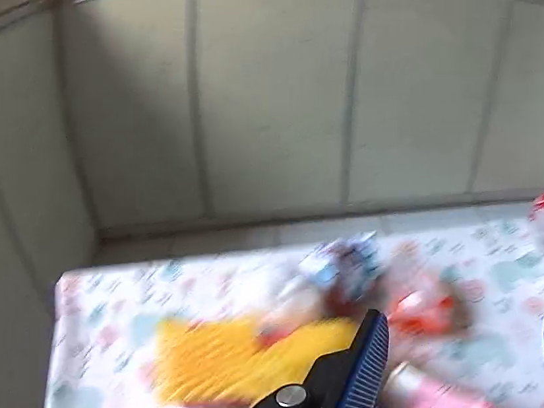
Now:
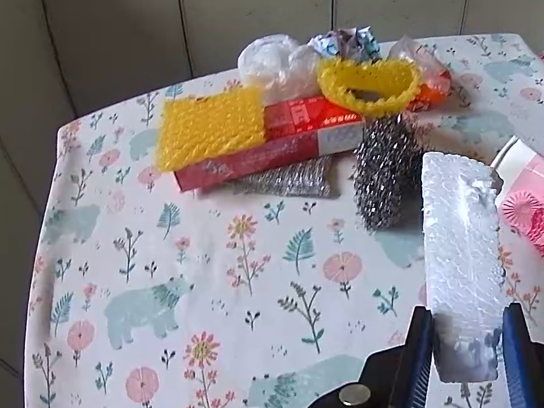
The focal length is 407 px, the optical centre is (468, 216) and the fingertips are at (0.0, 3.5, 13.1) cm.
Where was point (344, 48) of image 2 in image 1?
[340, 270]
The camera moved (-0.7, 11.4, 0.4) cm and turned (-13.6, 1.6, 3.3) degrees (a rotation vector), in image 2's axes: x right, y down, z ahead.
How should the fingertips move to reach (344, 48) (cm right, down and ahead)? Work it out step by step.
Match in image 1: (340, 270)
Lens distortion: too large to triangulate
Depth by eye ≈ 30.7 cm
Right of the camera ≈ -10.3 cm
Down from the camera ≈ -14.0 cm
From the fingertips = (right, down, depth) - fingertips = (-10.3, -14.0, 30.7) - (0.0, 3.5, 13.1) = (-10.3, -17.5, 17.6) cm
Would the fingertips close on that exact spot? no
